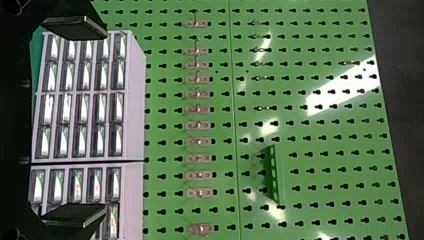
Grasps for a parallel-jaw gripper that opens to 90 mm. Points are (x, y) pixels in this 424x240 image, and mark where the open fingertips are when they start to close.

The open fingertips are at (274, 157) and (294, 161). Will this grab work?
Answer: No

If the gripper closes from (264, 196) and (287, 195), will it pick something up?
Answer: No

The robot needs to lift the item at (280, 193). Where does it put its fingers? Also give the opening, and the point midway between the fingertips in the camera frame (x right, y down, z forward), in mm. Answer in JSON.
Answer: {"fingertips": [[264, 172], [286, 171]], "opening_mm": 62, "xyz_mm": [176, 140, 606]}

